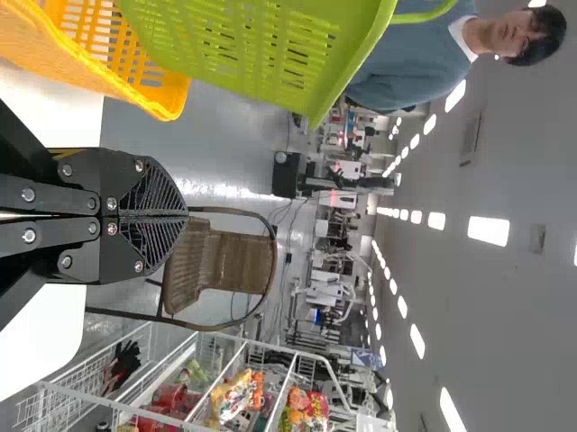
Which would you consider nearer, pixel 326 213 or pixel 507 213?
pixel 507 213

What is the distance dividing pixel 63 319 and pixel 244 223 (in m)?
3.191

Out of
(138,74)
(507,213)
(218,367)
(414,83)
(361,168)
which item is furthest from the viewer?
(361,168)

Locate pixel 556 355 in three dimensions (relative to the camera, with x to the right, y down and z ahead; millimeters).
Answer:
(2004, 1077, 2671)

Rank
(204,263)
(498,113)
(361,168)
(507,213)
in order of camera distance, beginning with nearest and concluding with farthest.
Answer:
1. (204,263)
2. (507,213)
3. (498,113)
4. (361,168)

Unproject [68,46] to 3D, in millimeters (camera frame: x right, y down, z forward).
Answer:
(-176, -132, 276)

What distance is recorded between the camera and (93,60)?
30.3 cm

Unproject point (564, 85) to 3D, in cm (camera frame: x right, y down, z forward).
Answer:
(241.0, -114.6, 311.7)

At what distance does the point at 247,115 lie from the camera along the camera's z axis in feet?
11.126

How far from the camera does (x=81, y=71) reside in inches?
12.92

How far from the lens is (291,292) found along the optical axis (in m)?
7.350

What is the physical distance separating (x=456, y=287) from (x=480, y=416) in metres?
1.791

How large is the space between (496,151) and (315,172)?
2.526 meters

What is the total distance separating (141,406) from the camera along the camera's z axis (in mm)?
1437

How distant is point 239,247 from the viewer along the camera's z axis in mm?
1882

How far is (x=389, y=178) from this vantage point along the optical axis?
14.741 feet

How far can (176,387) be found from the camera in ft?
5.103

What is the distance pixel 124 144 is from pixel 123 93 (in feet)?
4.982

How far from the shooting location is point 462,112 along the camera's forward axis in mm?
6036

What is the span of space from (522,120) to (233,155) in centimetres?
313.3

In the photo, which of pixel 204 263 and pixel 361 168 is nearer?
pixel 204 263

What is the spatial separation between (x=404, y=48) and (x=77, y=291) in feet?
4.416

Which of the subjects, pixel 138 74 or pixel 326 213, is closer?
pixel 138 74
